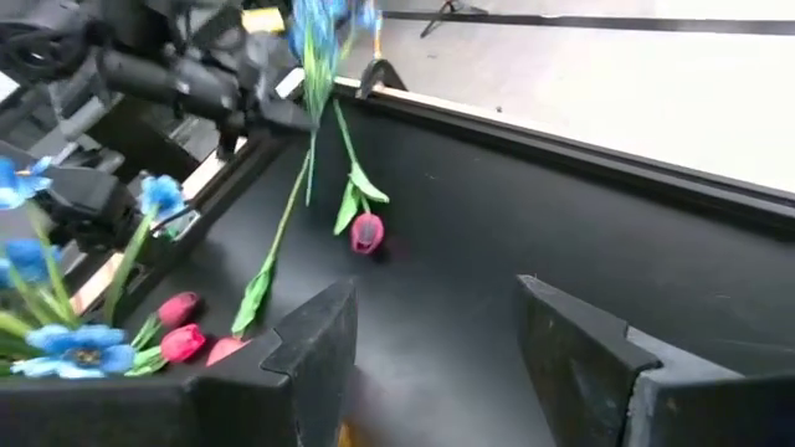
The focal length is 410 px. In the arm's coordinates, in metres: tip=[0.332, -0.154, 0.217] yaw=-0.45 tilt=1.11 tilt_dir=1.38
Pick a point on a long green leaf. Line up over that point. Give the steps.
Long green leaf: at (349, 206)
Where the gripper would land: (576, 446)
Offset right in the picture: about -0.190 m
Offset up in the picture: about 0.266 m
Picture right, in the arm's axes = (cos(yaw), sin(yaw)) = (cos(-0.45), sin(-0.45)) = (0.900, -0.435)
Picture up, in the arm's axes = (-sin(yaw), cos(yaw)) = (0.435, 0.900)
Move = offset right * picture right + offset up * picture up = -0.190 * (0.900, -0.435) + 0.266 * (0.435, 0.900) = (-0.055, 0.322) m
New position = tip + move = (0.332, -0.154) + (-0.055, 0.322) = (0.277, 0.168) m
Distance to move = sqrt((-0.055)^2 + 0.322^2) = 0.327 m
Lined up before the move (within 0.02 m)? 0.327 >= 0.02, so no
